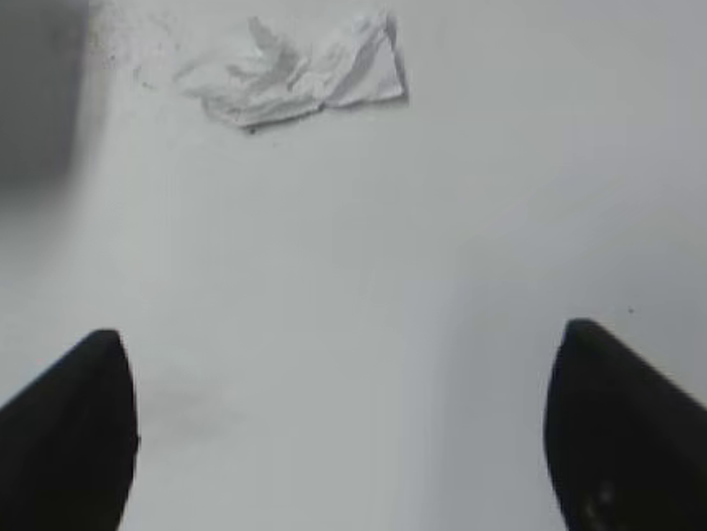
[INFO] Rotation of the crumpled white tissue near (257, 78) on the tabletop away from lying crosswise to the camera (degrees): 11°
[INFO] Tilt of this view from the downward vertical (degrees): 2°
